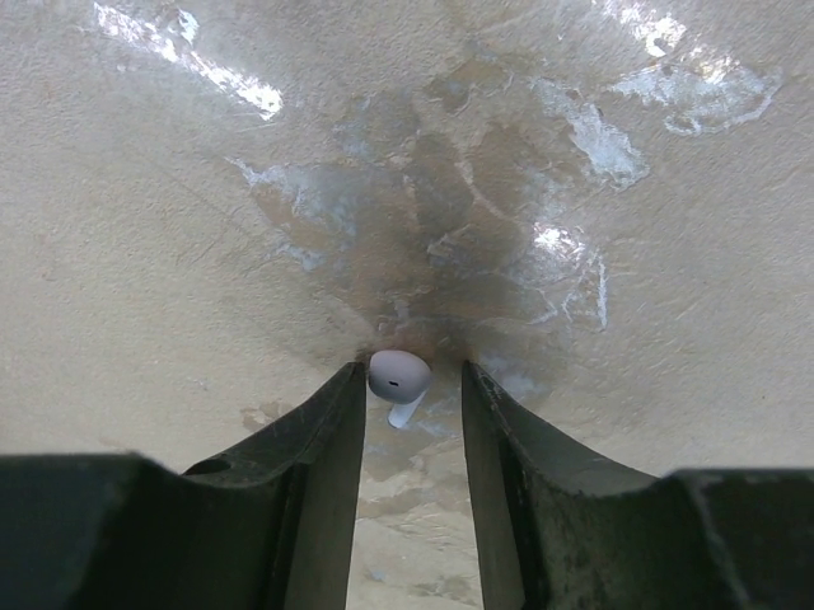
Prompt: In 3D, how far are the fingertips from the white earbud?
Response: 4 millimeters.

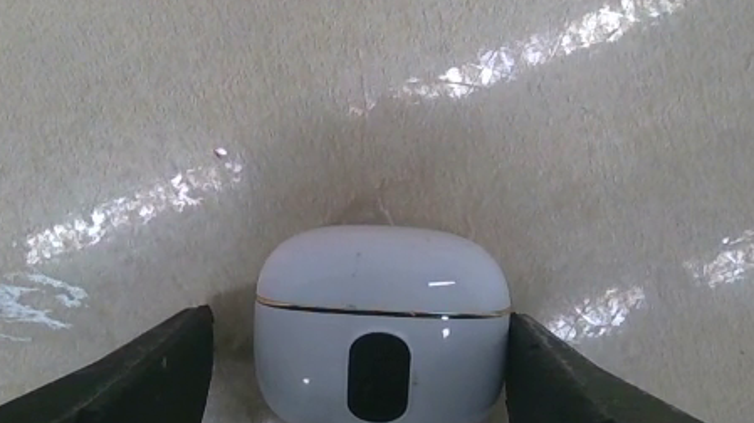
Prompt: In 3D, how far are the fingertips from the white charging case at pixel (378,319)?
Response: 21 millimeters.

